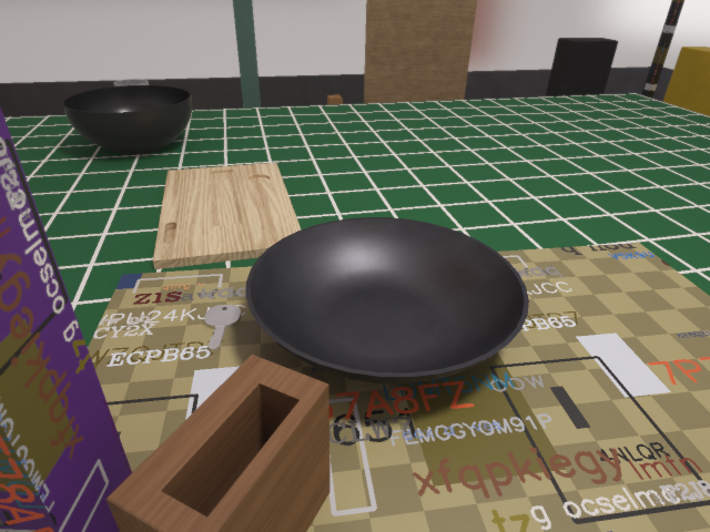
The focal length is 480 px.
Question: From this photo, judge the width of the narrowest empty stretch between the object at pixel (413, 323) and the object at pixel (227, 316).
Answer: 3 centimetres

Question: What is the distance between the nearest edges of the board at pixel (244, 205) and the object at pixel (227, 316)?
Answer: 7 centimetres

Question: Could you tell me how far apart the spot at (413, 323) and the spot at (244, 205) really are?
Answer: 25 centimetres

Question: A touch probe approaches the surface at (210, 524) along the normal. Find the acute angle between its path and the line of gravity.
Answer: 0°

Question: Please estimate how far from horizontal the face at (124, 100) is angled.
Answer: 77°

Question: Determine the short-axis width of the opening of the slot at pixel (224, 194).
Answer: 3 centimetres

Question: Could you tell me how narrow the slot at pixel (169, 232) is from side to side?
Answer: 1 centimetre

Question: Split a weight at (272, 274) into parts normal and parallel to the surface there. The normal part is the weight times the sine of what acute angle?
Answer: 38°

